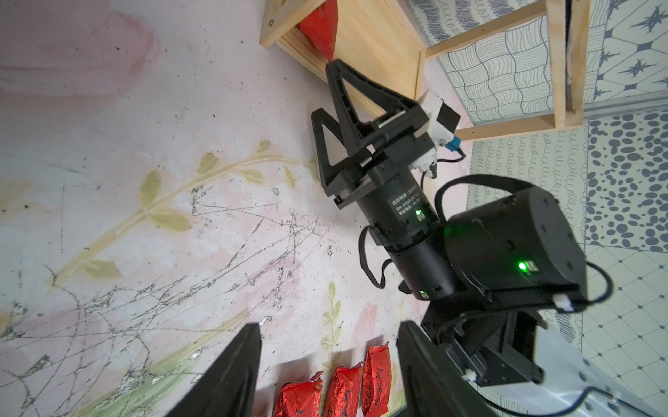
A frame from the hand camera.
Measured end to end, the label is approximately 3.0 centimeters.
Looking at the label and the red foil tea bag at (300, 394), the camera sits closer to the label.
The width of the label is 2.0 centimeters.
